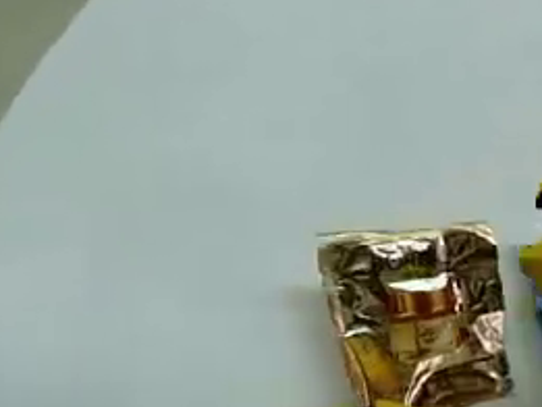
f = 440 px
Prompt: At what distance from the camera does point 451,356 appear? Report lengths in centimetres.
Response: 11.5

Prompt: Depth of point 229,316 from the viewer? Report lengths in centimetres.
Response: 13.9

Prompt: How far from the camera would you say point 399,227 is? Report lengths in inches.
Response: 6.5

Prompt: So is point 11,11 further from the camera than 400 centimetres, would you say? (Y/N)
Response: N.

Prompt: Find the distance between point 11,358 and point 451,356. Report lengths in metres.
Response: 0.142

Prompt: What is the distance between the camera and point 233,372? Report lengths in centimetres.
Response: 12.8

